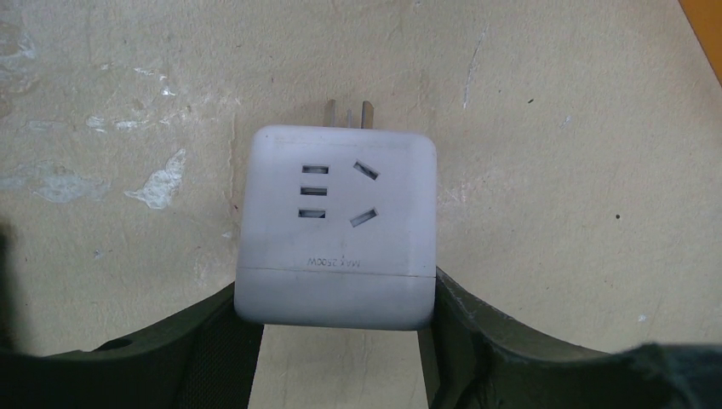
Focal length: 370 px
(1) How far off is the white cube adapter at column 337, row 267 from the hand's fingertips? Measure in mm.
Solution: Approximately 51 mm.
